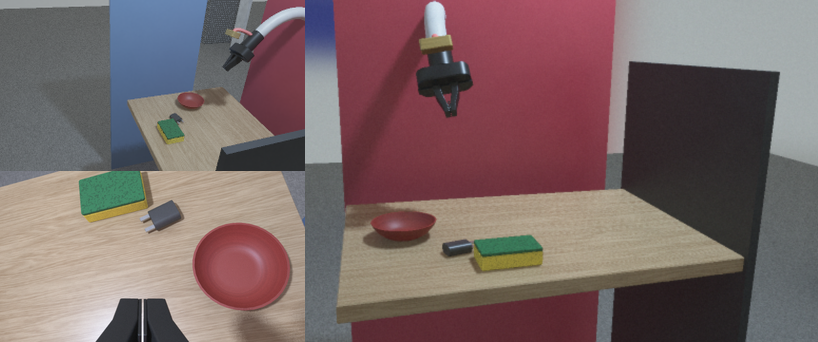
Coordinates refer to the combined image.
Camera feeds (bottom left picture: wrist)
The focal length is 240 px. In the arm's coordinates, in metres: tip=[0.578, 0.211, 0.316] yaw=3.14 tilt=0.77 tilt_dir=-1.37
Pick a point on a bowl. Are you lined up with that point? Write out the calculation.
Bowl: pixel (241, 266)
Spot straight below the gripper: (174, 331)
Error right in the image ≈ 0.101 m
Error up in the image ≈ 0.090 m
Image right, in the arm's axes = (cos(yaw), sin(yaw)) = (cos(3.14), sin(3.14)) = (-1.000, 0.002)
Image up, in the arm's axes = (-sin(yaw), cos(yaw)) = (-0.002, -1.000)
Move = error right * image right + error up * image up = 0.101 * (-1.000, 0.002) + 0.090 * (-0.002, -1.000) = (-0.101, -0.090) m
Target = tip + move = (0.578, 0.211) + (-0.101, -0.090) = (0.477, 0.121) m
Length of the move = sqrt((-0.101)^2 + (-0.090)^2) = 0.135 m
Lined up (within 0.02 m)? 0.135 >= 0.02, so no
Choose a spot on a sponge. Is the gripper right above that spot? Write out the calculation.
Sponge: pixel (111, 195)
Spot straight below the gripper: (174, 331)
Error right in the image ≈ -0.093 m
Error up in the image ≈ 0.218 m
Image right, in the arm's axes = (cos(yaw), sin(yaw)) = (cos(3.14), sin(3.14)) = (-1.000, 0.002)
Image up, in the arm's axes = (-sin(yaw), cos(yaw)) = (-0.002, -1.000)
Move = error right * image right + error up * image up = -0.093 * (-1.000, 0.002) + 0.218 * (-0.002, -1.000) = (0.093, -0.218) m
Target = tip + move = (0.578, 0.211) + (0.093, -0.218) = (0.671, -0.007) m
Length of the move = sqrt(0.093^2 + (-0.218)^2) = 0.237 m
Lined up (within 0.02 m)? 0.237 >= 0.02, so no
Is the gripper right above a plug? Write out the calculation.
Plug: pixel (162, 216)
Spot straight below the gripper: (174, 331)
Error right in the image ≈ -0.011 m
Error up in the image ≈ 0.176 m
Image right, in the arm's axes = (cos(yaw), sin(yaw)) = (cos(3.14), sin(3.14)) = (-1.000, 0.002)
Image up, in the arm's axes = (-sin(yaw), cos(yaw)) = (-0.002, -1.000)
Move = error right * image right + error up * image up = -0.011 * (-1.000, 0.002) + 0.176 * (-0.002, -1.000) = (0.011, -0.176) m
Target = tip + move = (0.578, 0.211) + (0.011, -0.176) = (0.589, 0.035) m
Length of the move = sqrt(0.011^2 + (-0.176)^2) = 0.176 m
Lined up (within 0.02 m)? 0.176 >= 0.02, so no
